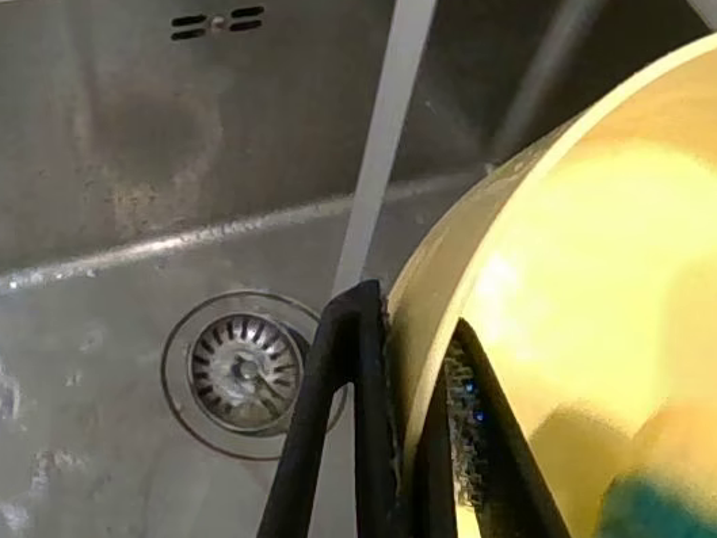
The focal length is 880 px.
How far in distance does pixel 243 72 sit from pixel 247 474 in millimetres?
215

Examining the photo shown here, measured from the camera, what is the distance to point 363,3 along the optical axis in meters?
0.45

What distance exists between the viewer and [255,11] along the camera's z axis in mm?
425

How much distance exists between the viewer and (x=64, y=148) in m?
0.44

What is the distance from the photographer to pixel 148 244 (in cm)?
53.4

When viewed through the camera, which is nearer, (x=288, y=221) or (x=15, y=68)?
(x=15, y=68)

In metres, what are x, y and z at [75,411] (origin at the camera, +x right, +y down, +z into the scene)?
(-0.158, 0.079, 0.473)

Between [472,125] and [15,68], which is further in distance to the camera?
[472,125]

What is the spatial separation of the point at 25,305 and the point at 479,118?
0.29m

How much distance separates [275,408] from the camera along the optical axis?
1.654 feet

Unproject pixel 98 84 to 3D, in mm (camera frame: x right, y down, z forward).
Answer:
(-124, -87, 419)

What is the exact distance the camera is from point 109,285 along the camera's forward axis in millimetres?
519

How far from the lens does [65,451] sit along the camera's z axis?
0.46m

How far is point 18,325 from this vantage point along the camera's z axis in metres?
0.49

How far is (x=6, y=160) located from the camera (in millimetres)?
429

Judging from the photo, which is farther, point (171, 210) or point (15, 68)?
point (171, 210)

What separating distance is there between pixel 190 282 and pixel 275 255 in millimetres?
57

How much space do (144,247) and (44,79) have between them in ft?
0.49

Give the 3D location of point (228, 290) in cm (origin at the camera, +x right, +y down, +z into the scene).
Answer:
(-8.1, 1.4, 53.4)

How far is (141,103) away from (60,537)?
0.23 metres

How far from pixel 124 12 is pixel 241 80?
0.08m
